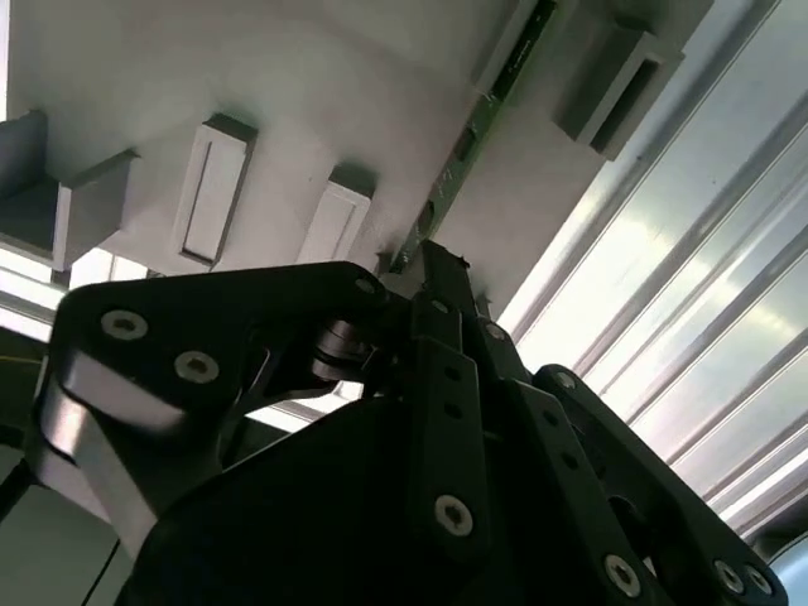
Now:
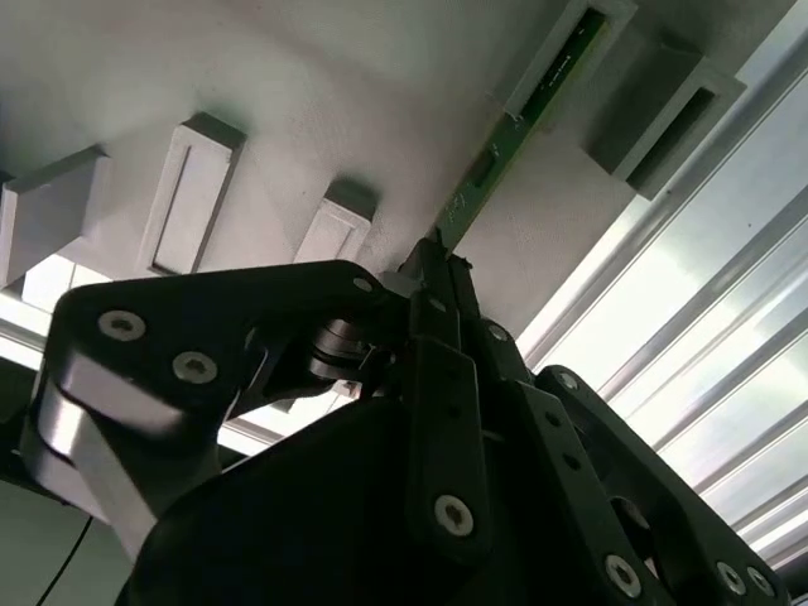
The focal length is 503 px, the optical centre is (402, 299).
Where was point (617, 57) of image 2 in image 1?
[576, 38]
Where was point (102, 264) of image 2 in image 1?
[138, 253]
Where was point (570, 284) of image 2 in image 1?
[555, 247]
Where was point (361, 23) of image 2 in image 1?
[351, 25]
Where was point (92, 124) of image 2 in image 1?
[124, 130]
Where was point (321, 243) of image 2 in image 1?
[328, 221]
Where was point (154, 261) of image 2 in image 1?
[184, 247]
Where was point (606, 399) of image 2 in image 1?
[599, 355]
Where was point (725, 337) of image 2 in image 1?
[703, 289]
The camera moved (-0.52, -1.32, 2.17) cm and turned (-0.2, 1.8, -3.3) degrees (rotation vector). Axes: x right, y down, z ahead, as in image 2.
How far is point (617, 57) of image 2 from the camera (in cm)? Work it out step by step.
In image 1: (576, 38)
Lens distortion: small
With the camera's turn undone = (576, 38) rotated by (0.2, -1.8, 3.3) degrees = (573, 48)
Disparity in x = 573 − 617 = -44 px
Pixels from centre = 573 − 402 = 171 px
Depth = (focal length × move right − pixels from centre × move ahead) ÷ disparity = (503 × (-0.52) − 171 × 2.17) ÷ (-44) = (-261.56 − 371.07) ÷ (-44) = -632.63 ÷ (-44) = 14.4 cm
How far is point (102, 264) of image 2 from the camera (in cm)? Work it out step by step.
In image 1: (138, 253)
Lens distortion: small
With the camera's turn undone = (138, 253) rotated by (0.2, -1.8, 3.3) degrees = (121, 235)
Disparity in y = 235 − 264 = -29 px
Pixels from centre = 235 − 299 = -64 px
Depth = (focal length × move down − pixels from centre × move ahead) ÷ disparity = (503 × (-1.32) − (-64) × 2.17) ÷ (-29) = (-663.96 − (-138.88)) ÷ (-29) = -525.08 ÷ (-29) = 18.1 cm
